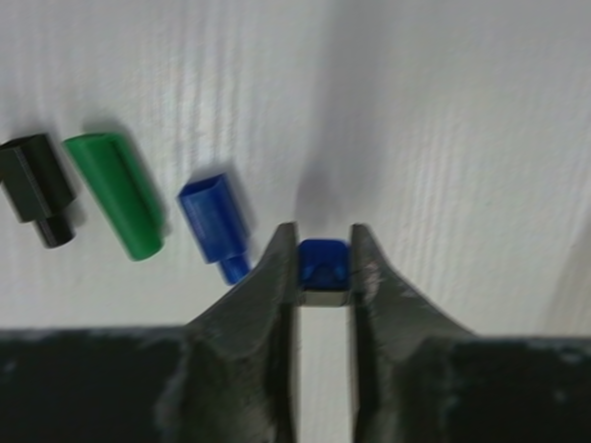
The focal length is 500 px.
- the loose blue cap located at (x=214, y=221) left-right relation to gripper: left
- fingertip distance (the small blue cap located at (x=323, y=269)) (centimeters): 2.7
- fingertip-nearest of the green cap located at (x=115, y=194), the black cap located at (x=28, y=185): green cap
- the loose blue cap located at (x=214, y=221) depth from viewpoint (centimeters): 14.8
